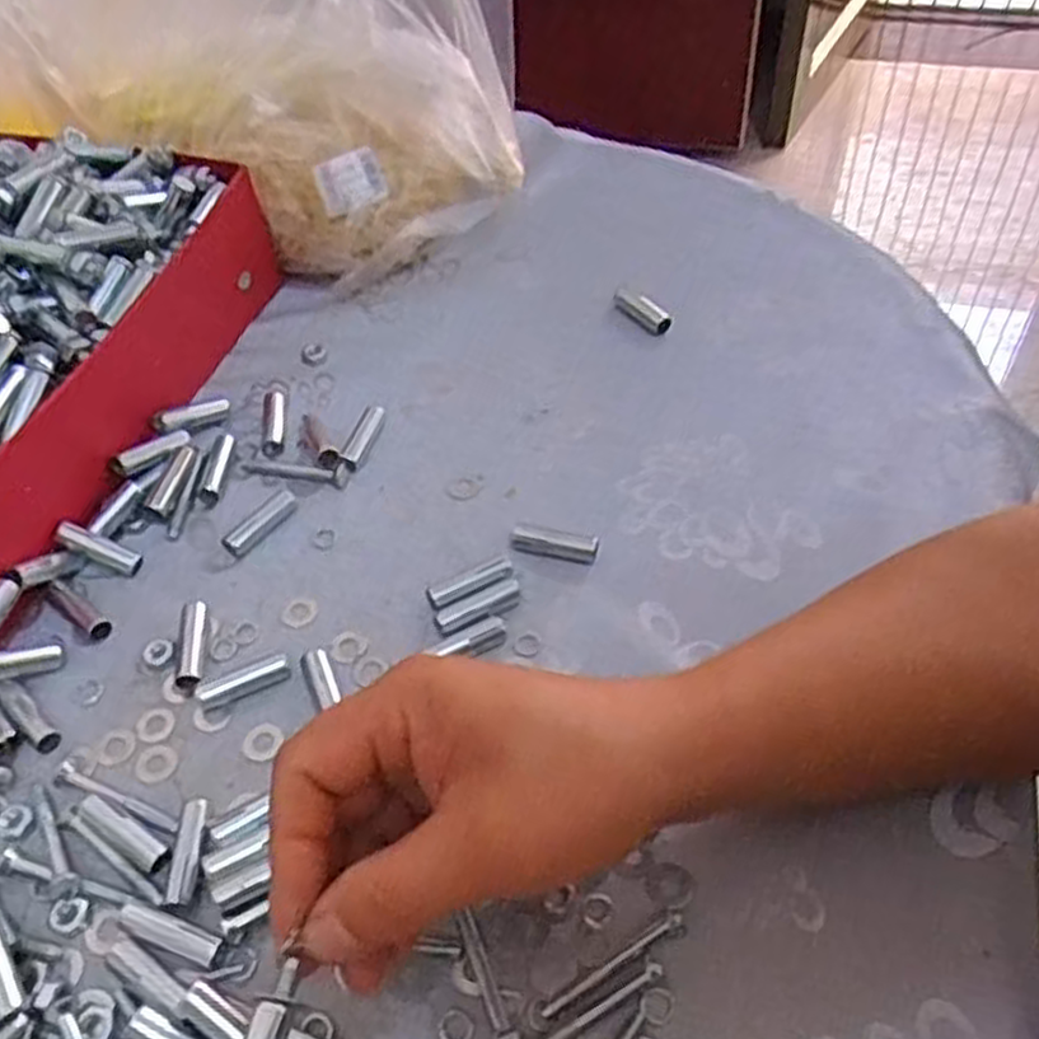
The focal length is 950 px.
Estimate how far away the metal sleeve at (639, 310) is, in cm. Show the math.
Edge pixels: (617, 291), (669, 330)
Actual span ≈ 3.8 cm
Apparent span = √((669 − 617)² + (330 − 291)²) = 65 px
Distance from the camera = focal length × actual span / apparent span = 950 × 3.8 / 65 = 55.5 cm
